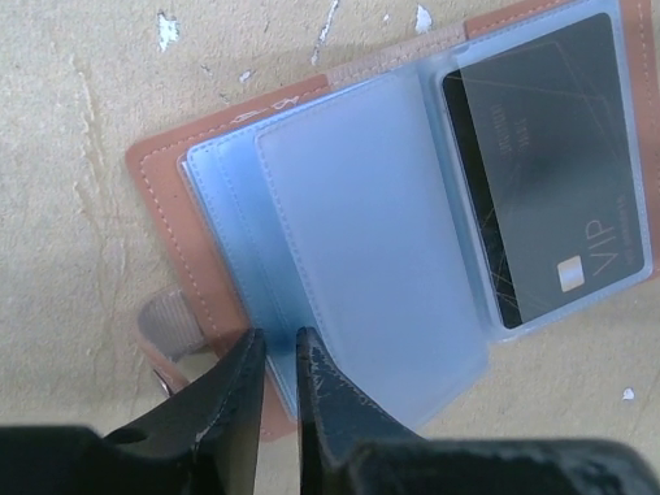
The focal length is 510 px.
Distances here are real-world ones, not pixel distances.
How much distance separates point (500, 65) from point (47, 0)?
120 millimetres

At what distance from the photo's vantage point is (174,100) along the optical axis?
0.442ft

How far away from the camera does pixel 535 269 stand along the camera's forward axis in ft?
0.54

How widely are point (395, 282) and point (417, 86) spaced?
0.06 meters

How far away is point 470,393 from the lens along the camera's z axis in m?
0.18

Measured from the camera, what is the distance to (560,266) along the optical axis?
0.546 feet

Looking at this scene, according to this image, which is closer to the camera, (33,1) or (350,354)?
(33,1)

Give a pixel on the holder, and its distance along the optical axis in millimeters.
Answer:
(165, 199), 138 millimeters

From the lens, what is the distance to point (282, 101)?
0.14m

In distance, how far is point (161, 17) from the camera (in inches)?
5.07

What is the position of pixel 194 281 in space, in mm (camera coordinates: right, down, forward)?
(-39, 10, 145)

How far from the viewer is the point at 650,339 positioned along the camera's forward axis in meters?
0.20

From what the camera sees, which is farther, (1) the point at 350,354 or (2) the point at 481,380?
(2) the point at 481,380

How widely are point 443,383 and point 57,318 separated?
125 millimetres

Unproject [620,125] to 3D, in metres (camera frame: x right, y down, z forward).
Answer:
(0.089, -0.037, 0.158)

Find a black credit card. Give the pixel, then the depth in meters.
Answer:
[547, 185], 0.157 meters

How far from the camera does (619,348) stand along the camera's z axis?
19.6 cm

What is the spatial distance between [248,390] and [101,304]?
6.8 centimetres

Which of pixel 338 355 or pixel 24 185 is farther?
pixel 338 355
